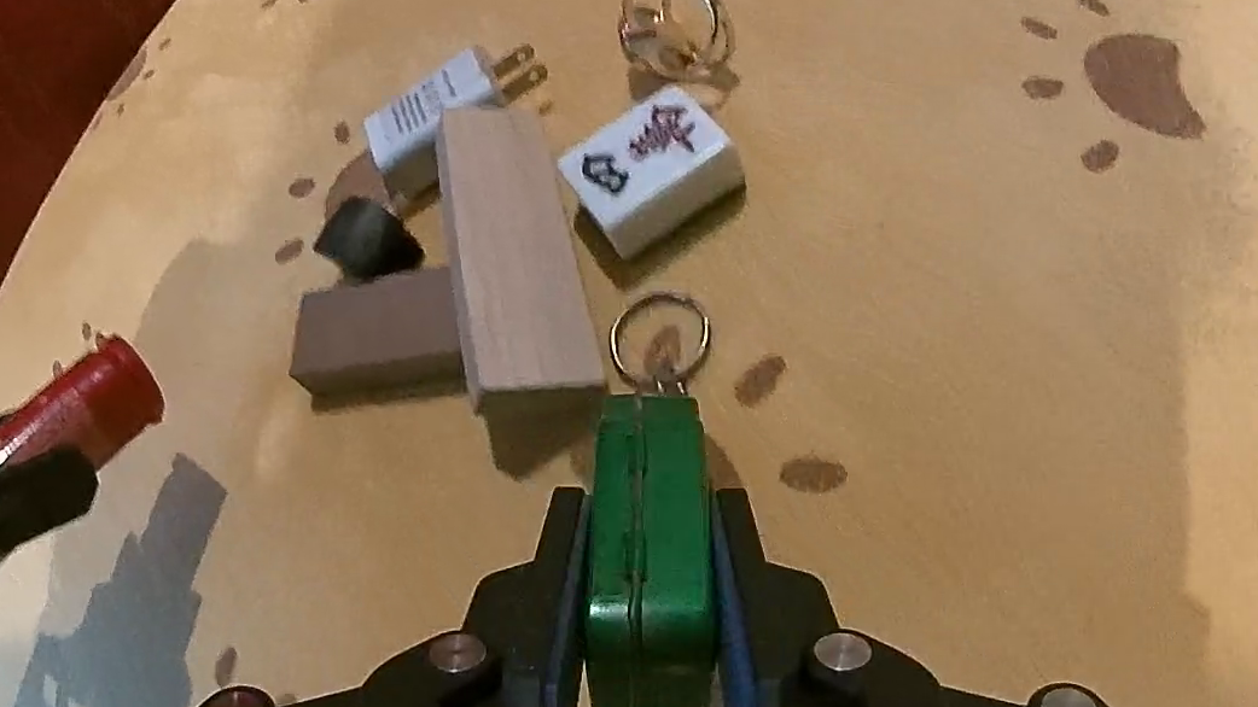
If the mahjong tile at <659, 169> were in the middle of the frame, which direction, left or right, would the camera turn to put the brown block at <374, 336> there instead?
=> left
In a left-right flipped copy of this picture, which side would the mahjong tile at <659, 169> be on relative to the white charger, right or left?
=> left
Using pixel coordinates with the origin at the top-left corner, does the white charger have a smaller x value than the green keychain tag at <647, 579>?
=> yes
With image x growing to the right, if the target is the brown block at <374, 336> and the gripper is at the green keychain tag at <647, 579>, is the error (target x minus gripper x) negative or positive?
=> negative
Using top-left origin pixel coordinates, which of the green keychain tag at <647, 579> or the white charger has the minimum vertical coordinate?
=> the white charger
